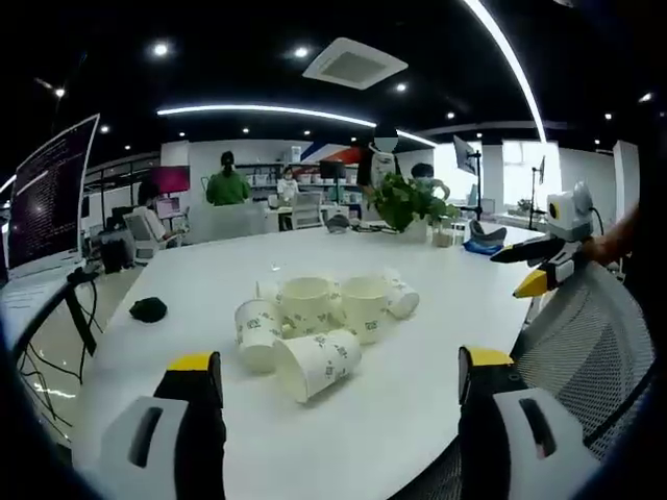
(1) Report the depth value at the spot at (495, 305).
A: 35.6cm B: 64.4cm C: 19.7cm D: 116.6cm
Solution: A
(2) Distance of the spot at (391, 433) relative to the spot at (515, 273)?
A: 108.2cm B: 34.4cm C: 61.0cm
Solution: C
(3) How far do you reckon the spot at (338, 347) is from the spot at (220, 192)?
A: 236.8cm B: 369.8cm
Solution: A
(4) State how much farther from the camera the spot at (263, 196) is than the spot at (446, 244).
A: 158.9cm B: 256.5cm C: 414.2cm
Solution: C
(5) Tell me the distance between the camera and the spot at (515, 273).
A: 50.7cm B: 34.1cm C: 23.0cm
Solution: A
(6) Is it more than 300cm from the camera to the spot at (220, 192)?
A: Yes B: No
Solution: B
